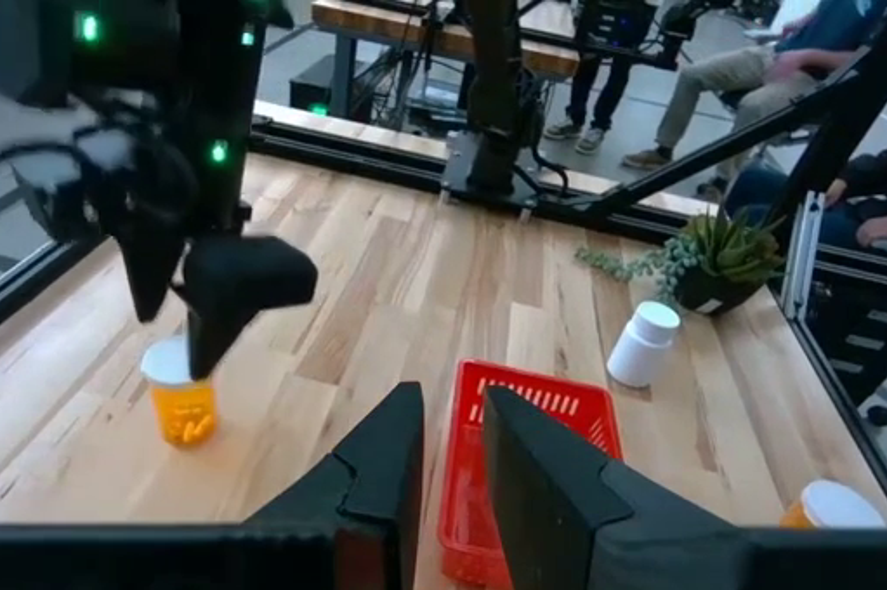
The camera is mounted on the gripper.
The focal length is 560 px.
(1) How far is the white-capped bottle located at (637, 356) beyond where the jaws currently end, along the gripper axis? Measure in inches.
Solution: Roughly 13.8 in.
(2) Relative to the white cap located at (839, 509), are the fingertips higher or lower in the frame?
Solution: In the frame, the fingertips appear higher than the white cap located at (839, 509).
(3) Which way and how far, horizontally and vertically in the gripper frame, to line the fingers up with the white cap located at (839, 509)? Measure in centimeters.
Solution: Aligning the claw with the white cap located at (839, 509) in the end effector's frame takes 25.8 cm to the right and 17.5 cm down.
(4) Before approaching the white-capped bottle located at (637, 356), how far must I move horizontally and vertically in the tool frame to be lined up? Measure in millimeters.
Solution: To line the gripper up with the white-capped bottle located at (637, 356) in its own frame, it should move 188 mm to the right and 143 mm down.
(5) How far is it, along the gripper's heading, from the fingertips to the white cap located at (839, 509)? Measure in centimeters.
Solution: Roughly 18.9 cm ahead of the tips.
